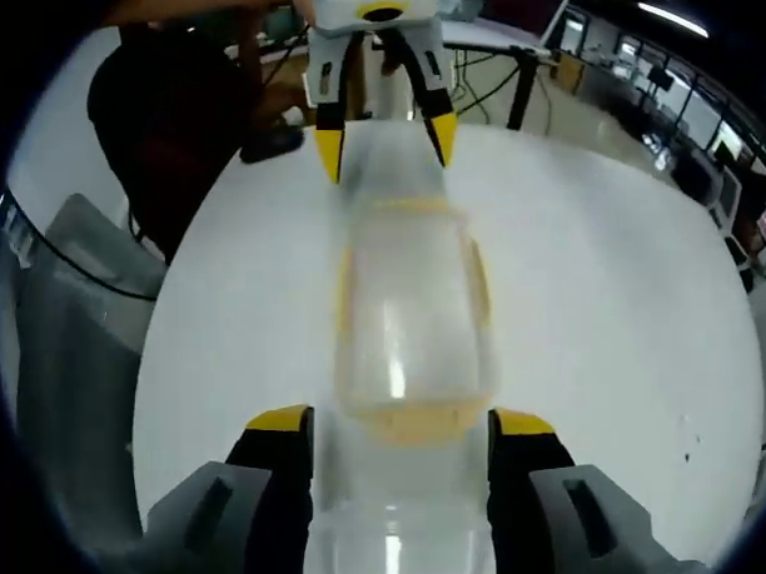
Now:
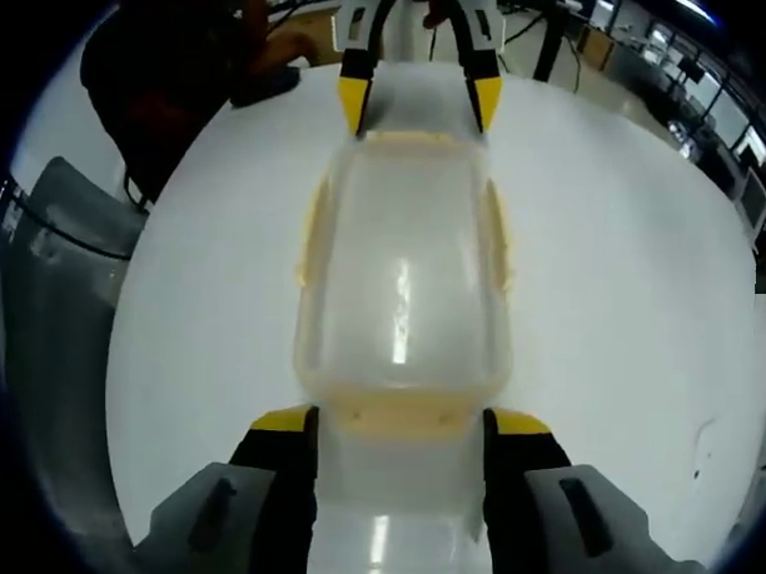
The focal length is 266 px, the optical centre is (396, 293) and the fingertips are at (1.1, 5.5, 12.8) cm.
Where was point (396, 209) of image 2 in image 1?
[398, 262]
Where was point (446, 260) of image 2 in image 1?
[441, 299]
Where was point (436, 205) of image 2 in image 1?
[430, 258]
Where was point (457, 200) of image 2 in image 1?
[447, 253]
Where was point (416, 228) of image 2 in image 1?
[415, 275]
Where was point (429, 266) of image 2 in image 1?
[429, 304]
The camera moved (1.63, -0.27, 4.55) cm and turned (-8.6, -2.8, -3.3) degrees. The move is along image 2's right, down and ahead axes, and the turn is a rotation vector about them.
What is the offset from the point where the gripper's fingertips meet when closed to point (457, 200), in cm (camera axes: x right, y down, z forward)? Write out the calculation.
Match in image 1: (447, 253)
Lens distortion: too large to triangulate
Depth by eye ~ 16.1 cm
Right of the camera ~ 3.9 cm
Down from the camera ~ -6.0 cm
Offset = (right, down, depth) - fingertips = (3.9, -6.0, 16.1) - (1.1, 5.5, 12.8) = (2.8, -11.5, 3.3) cm
Would closing now pinch that exact spot? no
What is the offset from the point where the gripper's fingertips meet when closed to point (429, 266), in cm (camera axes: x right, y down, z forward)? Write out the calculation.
Match in image 1: (429, 304)
Lens distortion: too large to triangulate
Depth by eye ~ 14.5 cm
Right of the camera = (x - centre x) * depth / focal length = (429 - 396) * 14.5 / 266 = 1.8 cm
Down from the camera = (y - centre y) * depth / focal length = (266 - 293) * 14.5 / 266 = -1.5 cm
Offset = (right, down, depth) - fingertips = (1.8, -1.5, 14.5) - (1.1, 5.5, 12.8) = (0.7, -7.0, 1.7) cm
Would closing now pinch that exact spot? no
